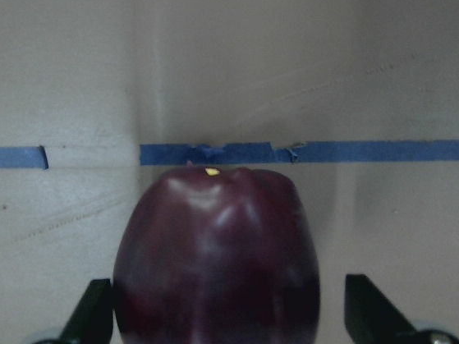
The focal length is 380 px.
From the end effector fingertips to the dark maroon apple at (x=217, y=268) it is 2.6 centimetres.
